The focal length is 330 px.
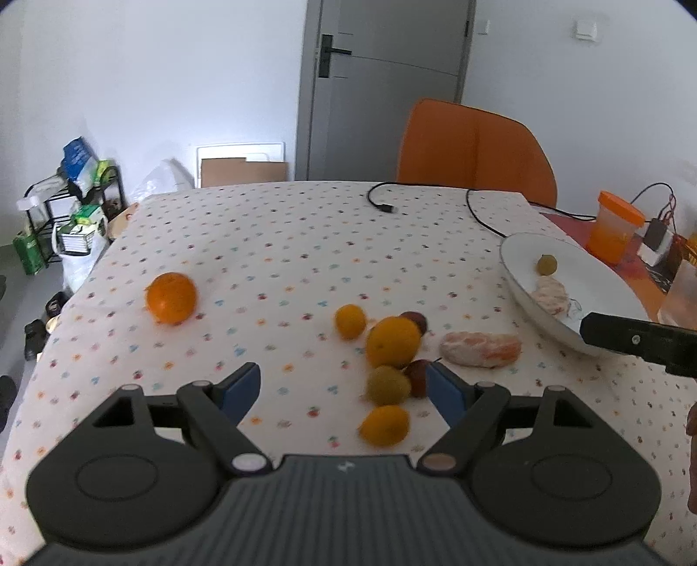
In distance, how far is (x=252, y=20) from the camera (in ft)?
3.572

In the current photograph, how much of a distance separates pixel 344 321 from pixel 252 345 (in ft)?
0.231

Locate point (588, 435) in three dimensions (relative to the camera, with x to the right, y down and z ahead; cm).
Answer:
(5.7, 3.4, 5.5)

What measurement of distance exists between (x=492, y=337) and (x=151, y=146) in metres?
1.780

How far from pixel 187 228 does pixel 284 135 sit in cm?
135.8

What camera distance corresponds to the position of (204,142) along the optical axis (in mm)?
1424

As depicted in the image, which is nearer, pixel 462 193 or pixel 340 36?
pixel 462 193

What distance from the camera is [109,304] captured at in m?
0.242

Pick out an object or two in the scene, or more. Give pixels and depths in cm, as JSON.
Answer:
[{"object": "dotted cloth", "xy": [270, 244], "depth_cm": 34.4}]

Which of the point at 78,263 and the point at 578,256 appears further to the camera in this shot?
the point at 78,263

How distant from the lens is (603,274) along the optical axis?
323mm

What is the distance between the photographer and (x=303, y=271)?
1.012 ft

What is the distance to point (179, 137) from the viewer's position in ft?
4.489

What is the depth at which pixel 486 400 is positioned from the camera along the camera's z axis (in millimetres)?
87

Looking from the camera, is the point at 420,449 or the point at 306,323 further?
the point at 306,323

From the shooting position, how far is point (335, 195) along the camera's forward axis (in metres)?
0.468

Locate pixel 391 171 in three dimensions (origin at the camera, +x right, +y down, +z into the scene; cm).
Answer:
(25.3, -66.6, 171.7)

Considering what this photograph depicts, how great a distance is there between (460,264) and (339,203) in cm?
19.5
